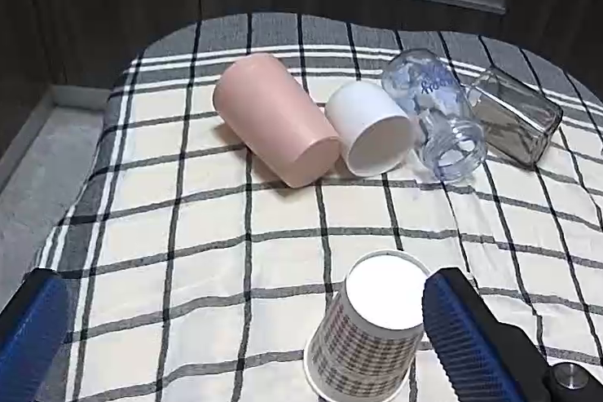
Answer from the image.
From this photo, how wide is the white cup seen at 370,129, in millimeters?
About 58 mm across.

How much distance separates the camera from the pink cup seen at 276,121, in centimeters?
Roughly 39.8 cm from the viewpoint.

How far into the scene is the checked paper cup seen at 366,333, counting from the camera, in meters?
Estimated at 0.236 m.

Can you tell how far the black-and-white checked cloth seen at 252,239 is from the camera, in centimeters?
Roughly 37.8 cm from the viewpoint.

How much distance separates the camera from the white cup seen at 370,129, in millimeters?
393 mm from the camera.

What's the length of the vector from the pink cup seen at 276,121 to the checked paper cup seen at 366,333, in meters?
Somewhere around 0.201 m.

